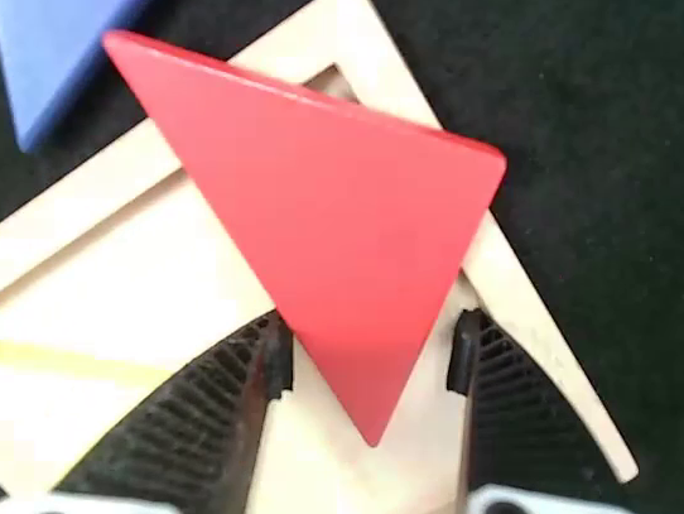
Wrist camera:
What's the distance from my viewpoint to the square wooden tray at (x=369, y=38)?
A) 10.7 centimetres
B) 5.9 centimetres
A
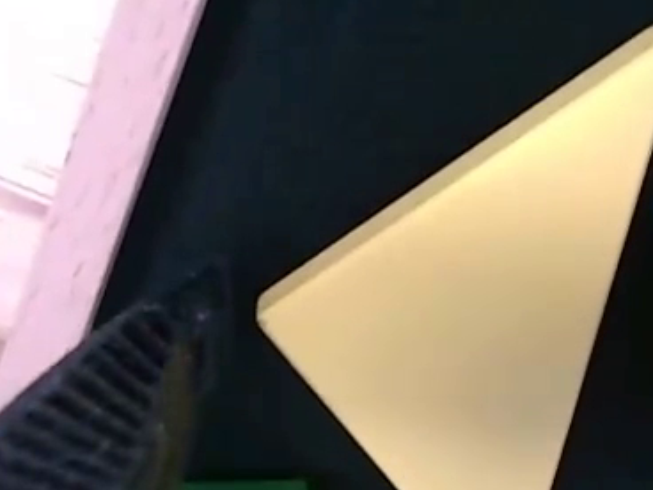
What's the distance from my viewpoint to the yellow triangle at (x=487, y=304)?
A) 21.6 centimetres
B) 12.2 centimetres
B
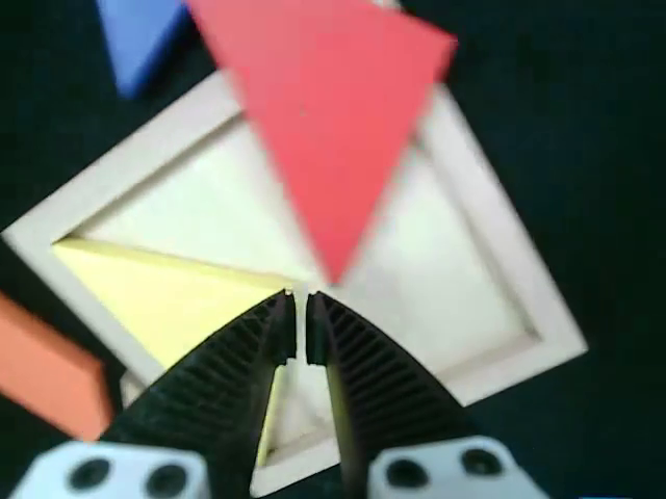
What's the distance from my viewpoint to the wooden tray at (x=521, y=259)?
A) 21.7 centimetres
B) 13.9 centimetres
B
